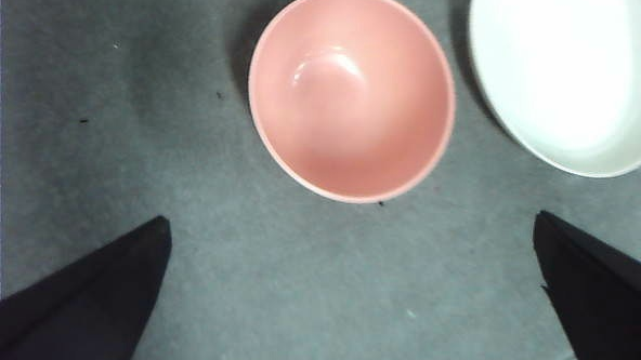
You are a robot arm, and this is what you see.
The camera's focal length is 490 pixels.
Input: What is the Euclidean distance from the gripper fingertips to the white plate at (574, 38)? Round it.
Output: Straight-line range from the fingertips to the white plate at (574, 38): 13 inches.
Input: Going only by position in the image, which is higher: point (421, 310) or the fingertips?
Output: The fingertips are higher in the image.
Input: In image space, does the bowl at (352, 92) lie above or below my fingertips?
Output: The bowl at (352, 92) appears above the fingertips in the photo.
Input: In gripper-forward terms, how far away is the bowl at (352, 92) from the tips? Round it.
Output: Depth-wise, along the approach, the bowl at (352, 92) lies in front of the fingers by 8 inches.
